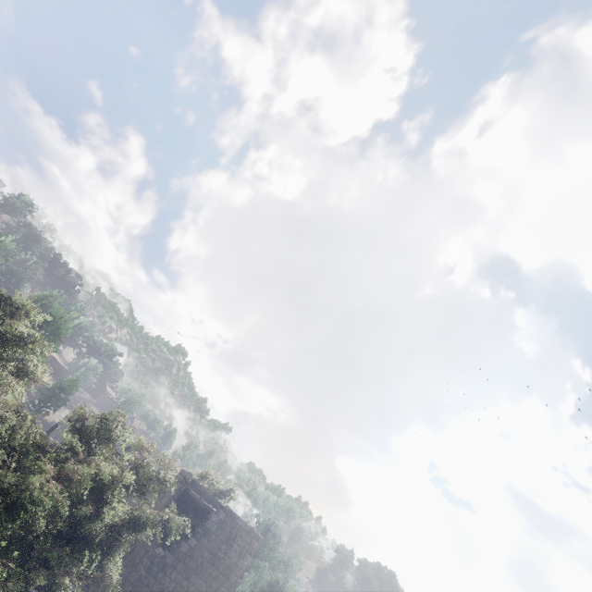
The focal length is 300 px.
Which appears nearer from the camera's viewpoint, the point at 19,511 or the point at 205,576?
the point at 19,511

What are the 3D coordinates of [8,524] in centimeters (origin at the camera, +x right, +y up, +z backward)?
(-755, -602, -779)

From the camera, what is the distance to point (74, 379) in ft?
116

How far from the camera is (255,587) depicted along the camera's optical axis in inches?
1229

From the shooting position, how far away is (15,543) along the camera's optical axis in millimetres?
8555

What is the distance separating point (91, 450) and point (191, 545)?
11.1 m

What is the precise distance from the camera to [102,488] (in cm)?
1108

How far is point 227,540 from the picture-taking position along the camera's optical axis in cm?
1978

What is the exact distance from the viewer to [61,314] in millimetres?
29016

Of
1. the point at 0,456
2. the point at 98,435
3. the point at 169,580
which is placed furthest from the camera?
the point at 169,580

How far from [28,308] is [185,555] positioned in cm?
1705

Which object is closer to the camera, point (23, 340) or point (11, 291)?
point (23, 340)

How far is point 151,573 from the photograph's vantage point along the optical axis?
1712 centimetres

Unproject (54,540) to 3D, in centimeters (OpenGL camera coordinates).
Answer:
(-832, -841, -1018)

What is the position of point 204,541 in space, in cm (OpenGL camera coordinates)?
(-586, -1580, -1905)

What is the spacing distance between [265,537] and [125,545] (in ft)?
116

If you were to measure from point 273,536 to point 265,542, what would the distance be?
1.35 meters

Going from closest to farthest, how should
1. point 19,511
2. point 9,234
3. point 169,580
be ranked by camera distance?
point 19,511 < point 169,580 < point 9,234

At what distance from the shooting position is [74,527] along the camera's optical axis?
10.9 metres

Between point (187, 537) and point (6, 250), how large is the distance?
44.6 m

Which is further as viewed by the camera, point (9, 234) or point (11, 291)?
point (11, 291)

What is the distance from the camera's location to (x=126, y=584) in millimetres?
17125

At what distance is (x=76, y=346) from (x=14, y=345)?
75663 millimetres
